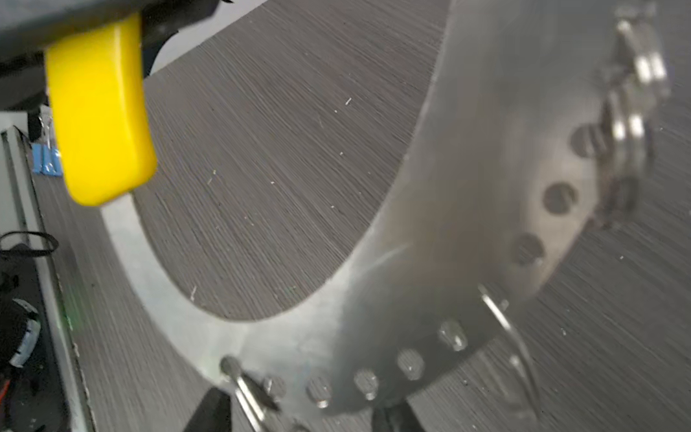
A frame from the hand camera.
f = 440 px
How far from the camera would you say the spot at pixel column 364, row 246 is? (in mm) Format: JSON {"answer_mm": 75}
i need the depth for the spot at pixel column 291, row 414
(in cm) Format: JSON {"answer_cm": 8.9}
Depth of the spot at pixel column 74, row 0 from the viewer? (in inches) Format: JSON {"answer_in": 2.2}
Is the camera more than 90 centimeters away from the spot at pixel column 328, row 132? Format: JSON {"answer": false}
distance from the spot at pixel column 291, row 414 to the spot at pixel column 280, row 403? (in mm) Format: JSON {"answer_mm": 3}
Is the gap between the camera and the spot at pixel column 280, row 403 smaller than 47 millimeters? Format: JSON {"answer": false}
